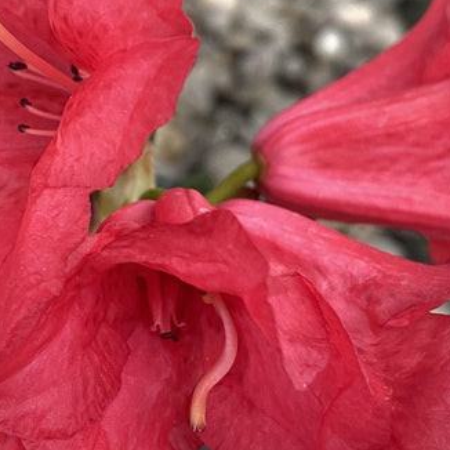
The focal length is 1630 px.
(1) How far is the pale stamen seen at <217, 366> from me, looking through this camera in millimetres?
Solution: Around 177 mm
